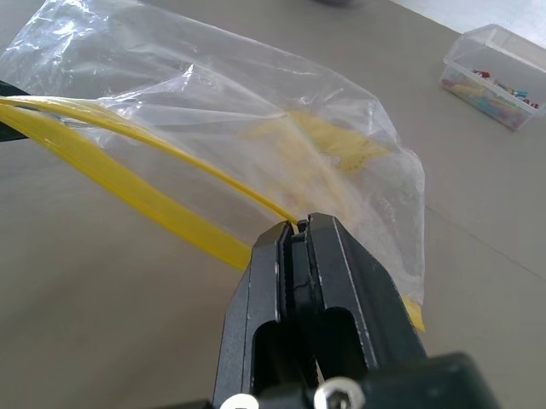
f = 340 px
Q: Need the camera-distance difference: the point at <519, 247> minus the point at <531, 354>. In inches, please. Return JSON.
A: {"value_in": 2.7}
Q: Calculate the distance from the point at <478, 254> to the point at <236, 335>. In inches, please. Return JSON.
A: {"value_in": 8.4}
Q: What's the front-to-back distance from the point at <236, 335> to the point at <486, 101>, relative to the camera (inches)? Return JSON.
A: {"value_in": 12.6}
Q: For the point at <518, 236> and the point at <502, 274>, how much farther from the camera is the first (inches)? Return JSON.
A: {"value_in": 1.6}
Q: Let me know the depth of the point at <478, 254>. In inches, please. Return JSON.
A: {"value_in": 8.7}
